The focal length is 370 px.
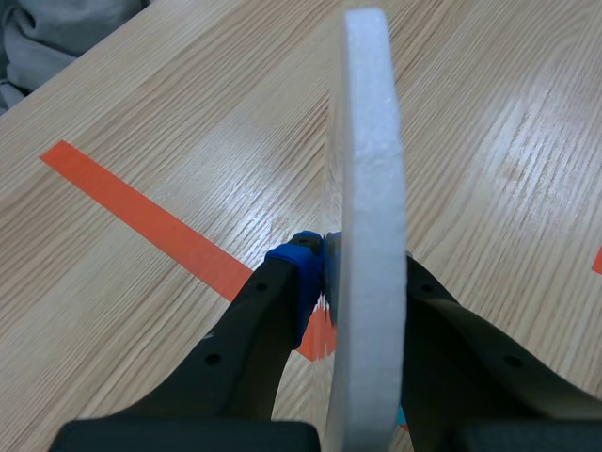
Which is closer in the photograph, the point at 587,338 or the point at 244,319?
the point at 244,319

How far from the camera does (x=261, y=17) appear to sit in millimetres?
308

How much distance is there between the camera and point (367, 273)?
0.062 m

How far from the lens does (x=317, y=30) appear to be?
11.54 inches

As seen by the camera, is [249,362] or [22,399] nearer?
[249,362]

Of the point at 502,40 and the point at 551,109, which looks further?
the point at 502,40

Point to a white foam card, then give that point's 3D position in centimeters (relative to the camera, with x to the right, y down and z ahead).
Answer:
(367, 141), at (1.1, -1.6, 6.6)

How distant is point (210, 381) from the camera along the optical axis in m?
0.064

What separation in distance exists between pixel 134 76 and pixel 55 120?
66mm

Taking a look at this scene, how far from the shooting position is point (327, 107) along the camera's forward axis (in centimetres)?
25.2

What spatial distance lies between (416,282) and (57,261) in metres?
0.208

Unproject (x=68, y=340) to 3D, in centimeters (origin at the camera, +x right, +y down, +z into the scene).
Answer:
(-12.3, 5.6, 19.1)

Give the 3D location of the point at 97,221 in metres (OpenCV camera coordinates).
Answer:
(-0.127, -0.008, 0.225)

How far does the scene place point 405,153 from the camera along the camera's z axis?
0.235 m

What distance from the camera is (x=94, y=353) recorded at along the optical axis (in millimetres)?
186

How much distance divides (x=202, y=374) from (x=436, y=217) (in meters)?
0.170

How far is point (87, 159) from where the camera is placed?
0.818 ft

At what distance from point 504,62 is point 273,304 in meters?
0.263
